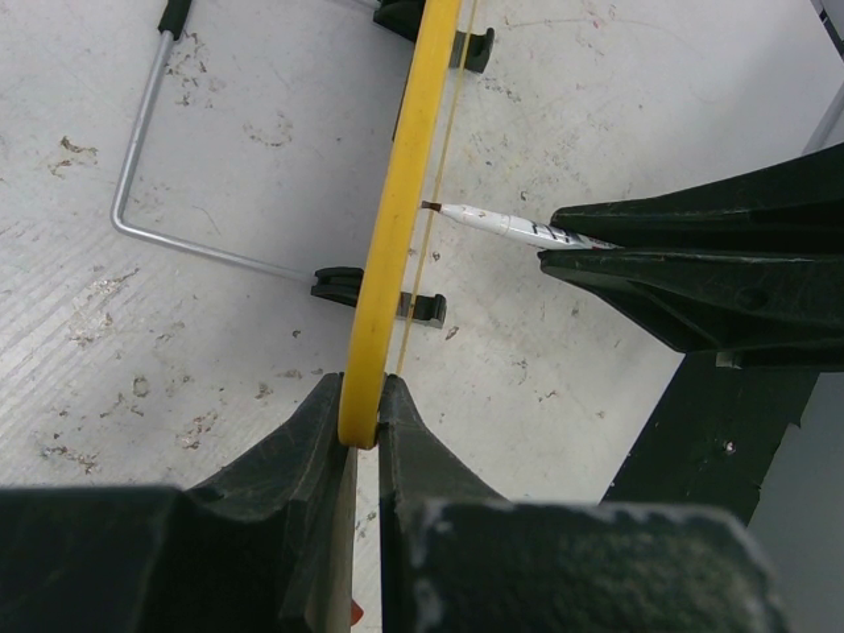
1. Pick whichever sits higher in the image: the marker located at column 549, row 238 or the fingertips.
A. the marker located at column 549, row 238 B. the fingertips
A. the marker located at column 549, row 238
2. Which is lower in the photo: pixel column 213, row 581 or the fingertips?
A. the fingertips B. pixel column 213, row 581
B. pixel column 213, row 581
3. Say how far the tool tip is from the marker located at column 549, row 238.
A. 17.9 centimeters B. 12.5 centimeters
B. 12.5 centimeters
